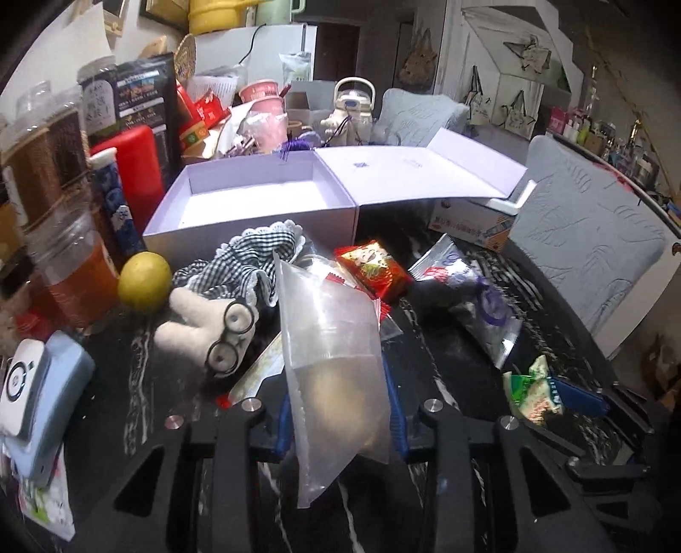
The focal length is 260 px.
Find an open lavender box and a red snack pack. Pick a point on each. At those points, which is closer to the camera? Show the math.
Open lavender box: pixel (256, 204), depth ≈ 35.4 cm
Red snack pack: pixel (374, 268), depth ≈ 23.4 cm
Depths: 23.4 < 35.4
Closer: red snack pack
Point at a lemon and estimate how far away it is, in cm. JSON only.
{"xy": [145, 280], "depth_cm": 17.8}
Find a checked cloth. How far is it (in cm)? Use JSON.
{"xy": [251, 255], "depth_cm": 19.4}
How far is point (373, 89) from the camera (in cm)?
46.4
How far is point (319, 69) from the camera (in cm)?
273.2
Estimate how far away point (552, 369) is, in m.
0.192
